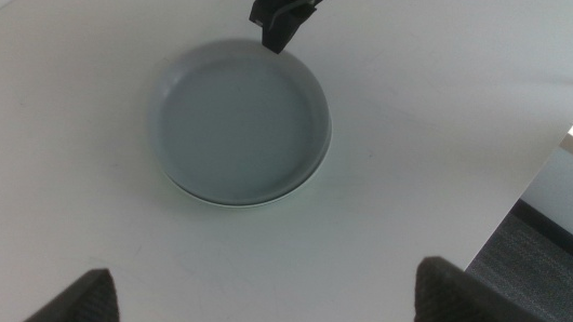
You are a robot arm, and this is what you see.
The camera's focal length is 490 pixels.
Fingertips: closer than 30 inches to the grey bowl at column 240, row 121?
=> Yep
